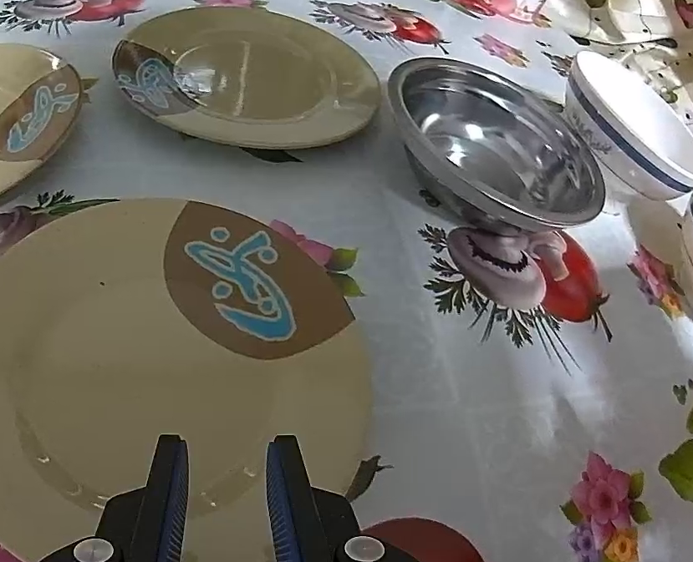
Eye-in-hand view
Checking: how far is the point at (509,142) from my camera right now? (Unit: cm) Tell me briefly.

About 29.9 cm.

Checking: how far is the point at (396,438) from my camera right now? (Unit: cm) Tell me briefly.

About 18.3 cm.

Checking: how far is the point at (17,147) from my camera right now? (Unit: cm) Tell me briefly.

About 19.6 cm.

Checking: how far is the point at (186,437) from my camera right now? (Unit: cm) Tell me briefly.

About 15.7 cm.

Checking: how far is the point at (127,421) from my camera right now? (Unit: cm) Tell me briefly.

About 15.4 cm.

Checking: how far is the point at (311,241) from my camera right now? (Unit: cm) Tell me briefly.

About 22.4 cm.

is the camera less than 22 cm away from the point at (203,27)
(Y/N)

N.

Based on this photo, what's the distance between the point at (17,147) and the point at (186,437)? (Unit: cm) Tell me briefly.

Straight line: 15.6 cm.

